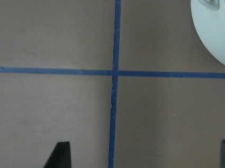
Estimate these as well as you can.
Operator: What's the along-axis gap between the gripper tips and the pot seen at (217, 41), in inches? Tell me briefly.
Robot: Estimated 7.3 inches.
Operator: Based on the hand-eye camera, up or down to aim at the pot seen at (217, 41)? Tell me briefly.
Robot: Up, in the image.
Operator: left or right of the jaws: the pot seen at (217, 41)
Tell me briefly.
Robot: Right, I think.
